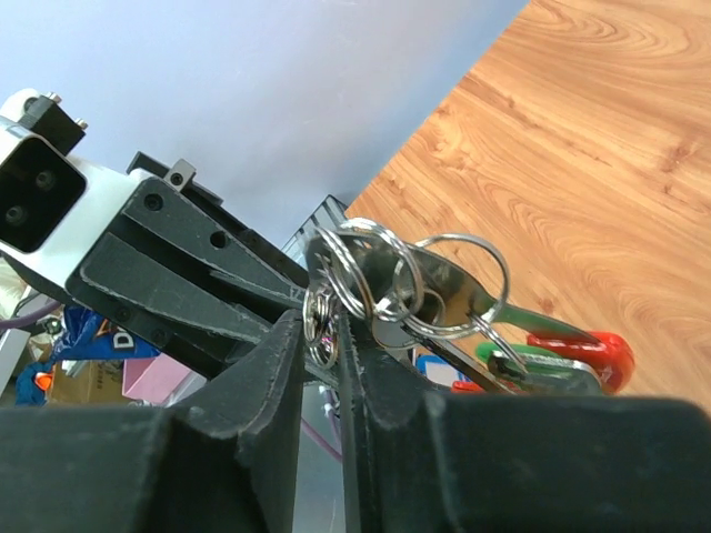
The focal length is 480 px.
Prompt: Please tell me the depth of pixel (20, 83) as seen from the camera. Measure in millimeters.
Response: 531 millimeters

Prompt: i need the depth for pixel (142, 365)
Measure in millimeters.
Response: 888 millimeters

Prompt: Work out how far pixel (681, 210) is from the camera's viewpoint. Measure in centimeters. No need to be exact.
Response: 41 centimeters

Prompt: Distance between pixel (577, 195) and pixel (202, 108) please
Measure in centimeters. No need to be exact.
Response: 47 centimeters

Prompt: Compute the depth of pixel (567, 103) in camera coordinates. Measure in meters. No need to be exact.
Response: 0.54 meters

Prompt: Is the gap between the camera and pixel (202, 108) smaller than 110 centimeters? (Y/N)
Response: Y

